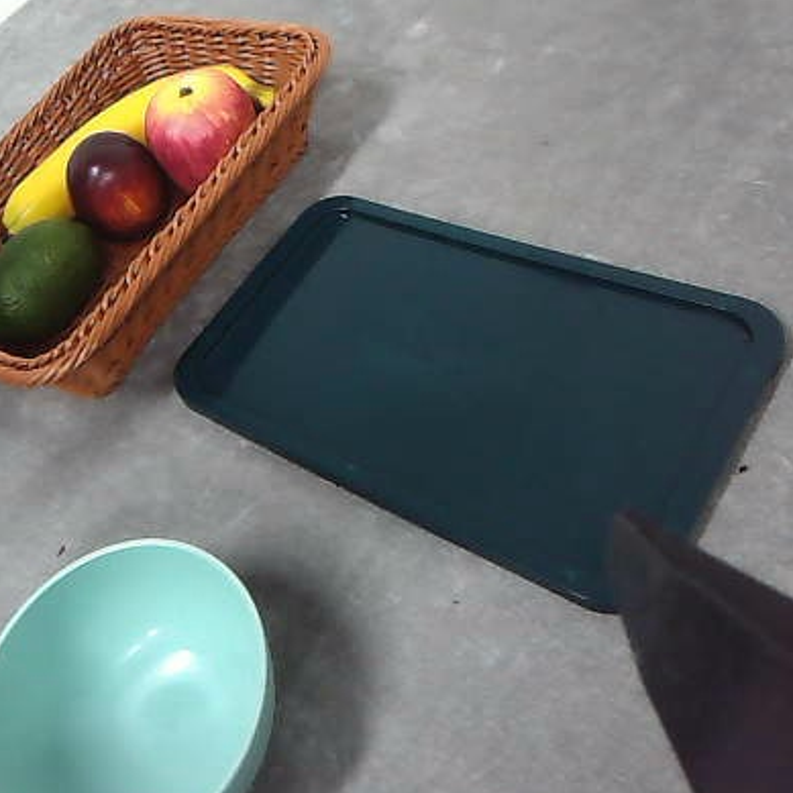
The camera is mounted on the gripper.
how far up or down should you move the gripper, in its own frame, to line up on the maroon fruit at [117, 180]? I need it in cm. In the gripper's own frame, the vertical correction needed to align with the maroon fruit at [117, 180] is 5 centimeters down.
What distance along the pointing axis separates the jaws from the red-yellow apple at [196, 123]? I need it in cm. Looks like 44 centimeters.
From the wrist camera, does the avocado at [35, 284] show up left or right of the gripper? I'm going with left.
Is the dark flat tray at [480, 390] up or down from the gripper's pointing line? In the tool frame, pointing straight at the dark flat tray at [480, 390] requires the gripper to move down.
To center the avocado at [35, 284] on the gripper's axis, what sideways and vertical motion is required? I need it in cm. Aligning the claw with the avocado at [35, 284] in the tool frame takes 13 centimeters left and 9 centimeters down.
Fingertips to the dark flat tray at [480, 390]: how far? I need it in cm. About 33 centimeters from the dark flat tray at [480, 390].
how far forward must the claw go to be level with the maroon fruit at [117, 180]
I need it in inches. About 17 inches.
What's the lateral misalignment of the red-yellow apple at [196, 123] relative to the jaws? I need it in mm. It's 43 millimeters left.
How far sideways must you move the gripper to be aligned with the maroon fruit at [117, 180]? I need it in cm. Maybe 9 centimeters left.
